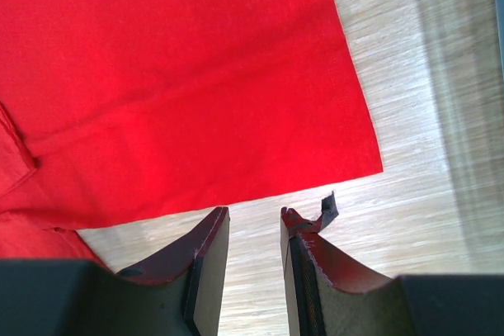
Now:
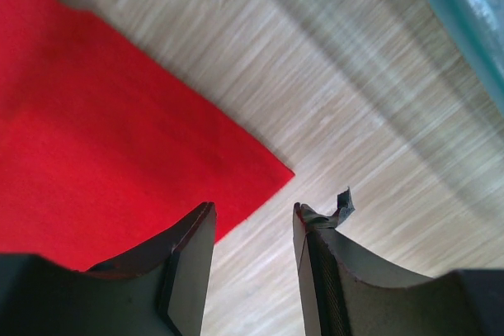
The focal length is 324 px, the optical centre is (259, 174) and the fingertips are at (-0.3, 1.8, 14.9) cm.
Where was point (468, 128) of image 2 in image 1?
[492, 200]
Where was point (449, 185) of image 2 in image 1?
[463, 231]
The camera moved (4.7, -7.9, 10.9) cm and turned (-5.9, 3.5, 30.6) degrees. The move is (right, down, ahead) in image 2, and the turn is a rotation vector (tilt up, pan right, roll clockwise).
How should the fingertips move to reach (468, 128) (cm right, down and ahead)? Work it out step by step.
Match in image 1: (492, 200)
Lens distortion: small
Without the rotation = (492, 200) rotated by (5.9, -3.5, -30.6) degrees = (440, 54)
Parallax in y = 54 - 128 = -74 px
Pixels from centre = 54 - 174 = -120 px
Depth = (focal length × move down - pixels from centre × move ahead) / parallax = (324 × (-7.9) - (-120) × 10.9) / (-74) = (-2559.6 - (-1308)) / (-74) = -1251.6 / (-74) = 16.9 cm
Right of the camera ≈ 11.1 cm
Down from the camera ≈ -2.4 cm
Offset = (right, down, depth) - fingertips = (11.1, -2.4, 16.9) - (-0.3, 1.8, 14.9) = (11.4, -4.2, 2.0) cm
Between the fingers? no
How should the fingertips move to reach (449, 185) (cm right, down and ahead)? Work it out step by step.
Match in image 1: (463, 231)
Lens distortion: small
Without the rotation = (463, 231) rotated by (5.9, -3.5, -30.6) degrees = (430, 95)
Parallax in y = 95 - 185 = -90 px
Pixels from centre = 95 - 174 = -79 px
Depth = (focal length × move down - pixels from centre × move ahead) / parallax = (324 × (-7.9) - (-79) × 10.9) / (-90) = (-2559.6 - (-861.1)) / (-90) = -1698.5 / (-90) = 18.9 cm
Right of the camera = (x - centre x) × depth / focal length = (449 - 259) × 18.9 / 324 = 11.1 cm
Down from the camera = (y - centre y) × depth / focal length = (185 - 174) × 18.9 / 324 = 0.6 cm
Offset = (right, down, depth) - fingertips = (11.1, 0.6, 18.9) - (-0.3, 1.8, 14.9) = (11.4, -1.2, 4.0) cm
Between the fingers? no
